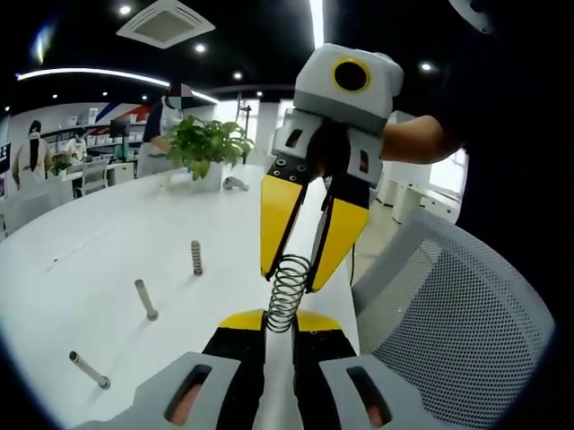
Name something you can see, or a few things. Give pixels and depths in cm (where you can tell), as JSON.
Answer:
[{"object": "white mesh chair", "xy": [466, 304]}, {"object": "bare pin", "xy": [145, 301], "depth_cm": 16.1}, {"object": "spring", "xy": [289, 292]}, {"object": "potted plant", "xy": [209, 143], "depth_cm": 64.6}]

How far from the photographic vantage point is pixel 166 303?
0.200 metres

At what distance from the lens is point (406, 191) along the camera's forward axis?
3.103m

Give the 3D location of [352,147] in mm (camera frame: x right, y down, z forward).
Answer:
(48, -52, 120)

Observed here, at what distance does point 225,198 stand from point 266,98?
5073mm

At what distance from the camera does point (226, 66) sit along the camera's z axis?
3.023 metres

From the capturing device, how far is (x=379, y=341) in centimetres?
19.3

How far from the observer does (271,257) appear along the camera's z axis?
0.260 ft

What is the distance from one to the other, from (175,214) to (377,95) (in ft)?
1.775

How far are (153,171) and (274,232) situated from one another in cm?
152.2

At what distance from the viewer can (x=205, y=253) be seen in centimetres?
32.9

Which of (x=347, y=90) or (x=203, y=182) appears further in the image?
(x=203, y=182)

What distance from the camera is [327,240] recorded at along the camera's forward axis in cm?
8.3

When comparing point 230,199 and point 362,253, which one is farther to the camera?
point 362,253

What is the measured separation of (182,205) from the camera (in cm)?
55.7

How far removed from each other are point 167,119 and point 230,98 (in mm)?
4438

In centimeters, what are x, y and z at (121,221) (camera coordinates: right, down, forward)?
(-45.6, -0.1, 38.9)

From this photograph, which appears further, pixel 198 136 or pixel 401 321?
pixel 198 136
